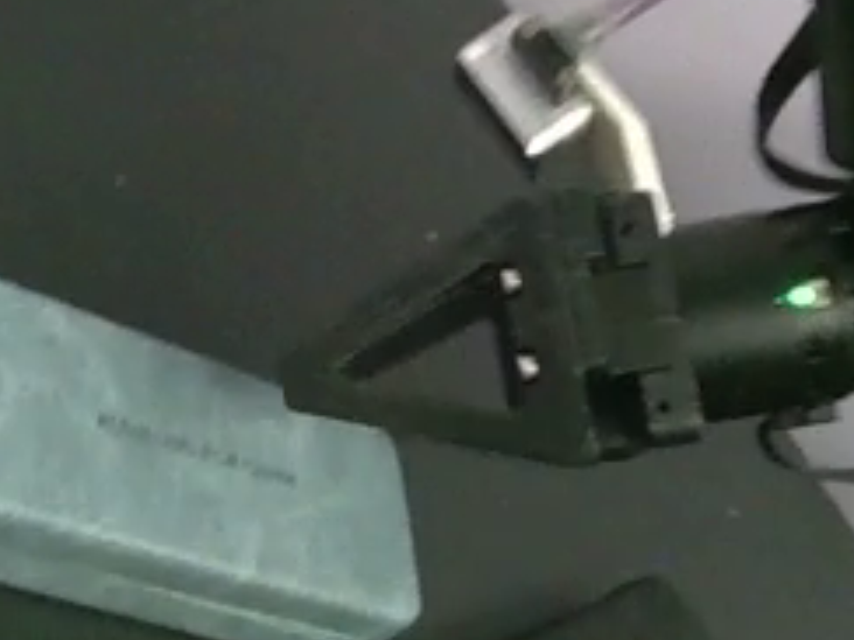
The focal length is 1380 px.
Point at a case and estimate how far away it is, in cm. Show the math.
Pixel: (54, 452)
Edges: (106, 610), (180, 351)
Apparent span = √((180 - 106)² + (610 - 351)²) = 269 px
Actual span ≈ 7.0 cm
Distance from the camera = focal length · actual span / apparent span = 1380 · 7.0 / 269 = 35.9 cm
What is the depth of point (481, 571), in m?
0.476
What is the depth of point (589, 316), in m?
0.328
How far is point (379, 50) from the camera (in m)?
0.642
